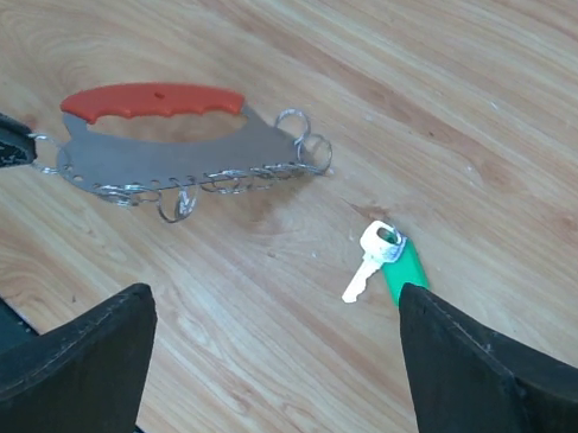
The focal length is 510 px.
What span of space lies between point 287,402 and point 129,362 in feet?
0.678

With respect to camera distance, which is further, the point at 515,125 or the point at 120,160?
the point at 515,125

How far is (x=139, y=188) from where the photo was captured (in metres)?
0.242

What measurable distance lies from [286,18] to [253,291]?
0.598 feet

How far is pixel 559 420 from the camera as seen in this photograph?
0.062 metres

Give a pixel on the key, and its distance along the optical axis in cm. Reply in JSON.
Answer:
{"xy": [388, 256], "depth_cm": 30.3}

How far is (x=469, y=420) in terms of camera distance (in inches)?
3.63

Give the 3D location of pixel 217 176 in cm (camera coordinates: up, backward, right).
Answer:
(2.1, -27.3, -3.8)

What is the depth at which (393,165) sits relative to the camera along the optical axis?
0.315 metres

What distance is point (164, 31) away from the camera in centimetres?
36.3

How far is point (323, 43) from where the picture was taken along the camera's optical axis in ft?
1.101

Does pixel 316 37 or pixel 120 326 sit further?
pixel 316 37

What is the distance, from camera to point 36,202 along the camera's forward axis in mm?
368

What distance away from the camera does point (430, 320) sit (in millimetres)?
116

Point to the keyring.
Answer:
(159,142)

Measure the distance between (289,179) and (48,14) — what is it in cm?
23.4

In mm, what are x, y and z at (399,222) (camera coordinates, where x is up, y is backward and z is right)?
(-4, -310, 67)

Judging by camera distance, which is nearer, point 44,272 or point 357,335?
point 357,335

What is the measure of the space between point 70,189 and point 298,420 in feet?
0.738
